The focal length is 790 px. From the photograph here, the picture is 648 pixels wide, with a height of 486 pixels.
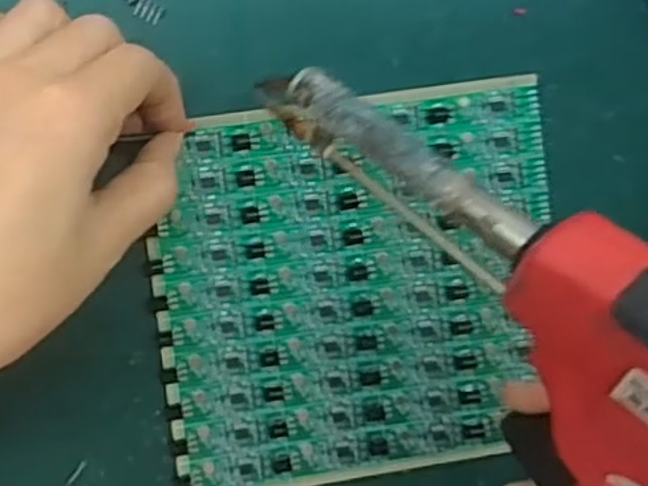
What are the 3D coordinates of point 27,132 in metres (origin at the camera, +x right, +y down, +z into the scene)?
(-0.078, -0.029, 0.197)

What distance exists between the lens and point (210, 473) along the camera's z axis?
0.985ft

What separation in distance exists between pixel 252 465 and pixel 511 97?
0.554 feet

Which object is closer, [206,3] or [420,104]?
[206,3]

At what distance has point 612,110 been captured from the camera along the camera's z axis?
13.06 inches

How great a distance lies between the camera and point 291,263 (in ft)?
0.983

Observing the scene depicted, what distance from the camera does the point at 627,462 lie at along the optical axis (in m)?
0.218

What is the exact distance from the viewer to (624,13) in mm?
324

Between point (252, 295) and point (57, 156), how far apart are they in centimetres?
11.2

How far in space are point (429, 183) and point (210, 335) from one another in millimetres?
108

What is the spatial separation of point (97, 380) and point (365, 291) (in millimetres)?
105

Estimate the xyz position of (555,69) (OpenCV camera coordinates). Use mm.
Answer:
(85, -67, 319)

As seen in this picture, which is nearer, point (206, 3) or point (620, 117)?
point (206, 3)

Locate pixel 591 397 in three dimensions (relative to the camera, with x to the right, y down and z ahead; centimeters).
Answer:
(6.3, 3.7, 21.6)

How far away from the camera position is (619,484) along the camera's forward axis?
0.223 m

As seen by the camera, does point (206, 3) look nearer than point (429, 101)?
Yes

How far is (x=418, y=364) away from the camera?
318mm

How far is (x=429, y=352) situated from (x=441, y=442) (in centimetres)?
3.5

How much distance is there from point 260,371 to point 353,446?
4.7 cm

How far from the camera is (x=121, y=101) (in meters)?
0.219

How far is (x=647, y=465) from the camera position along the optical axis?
0.703ft
